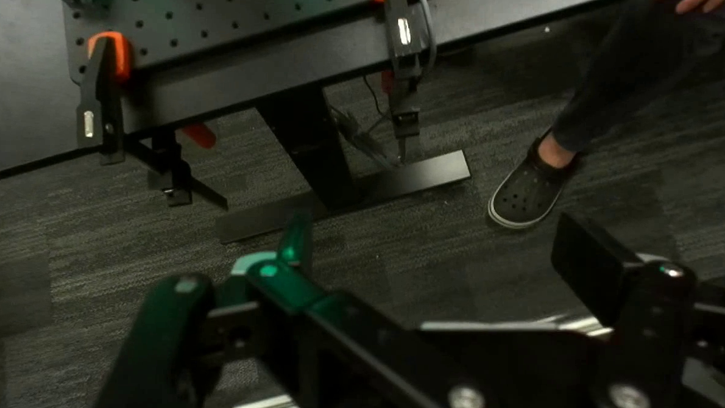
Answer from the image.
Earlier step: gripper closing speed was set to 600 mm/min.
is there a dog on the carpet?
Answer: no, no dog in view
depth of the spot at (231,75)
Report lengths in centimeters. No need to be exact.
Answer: 38 cm
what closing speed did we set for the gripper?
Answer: 600 mm/min
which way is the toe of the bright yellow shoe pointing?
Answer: the shoe isn't yellow, it's dark with a light sole edge
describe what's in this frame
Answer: A downward view past dark gripper parts of a black table with clamps and a perforated plate on its edge, a table leg on grey carpet, and a person's foot in a dark clog.
